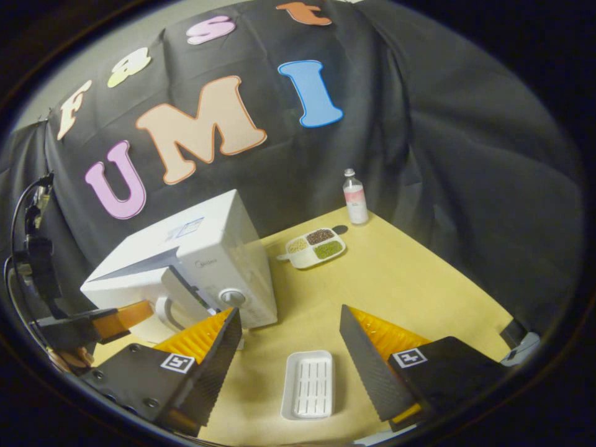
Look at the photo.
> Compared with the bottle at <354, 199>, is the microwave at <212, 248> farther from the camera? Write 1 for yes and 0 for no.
0
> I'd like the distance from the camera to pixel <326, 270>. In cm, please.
47.5 cm.
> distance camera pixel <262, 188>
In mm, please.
I'd say 637 mm.
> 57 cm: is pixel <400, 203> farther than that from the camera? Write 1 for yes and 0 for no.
1
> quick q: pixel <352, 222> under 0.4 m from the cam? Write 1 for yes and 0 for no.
0
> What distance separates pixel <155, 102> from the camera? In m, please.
0.387 m, roughly.
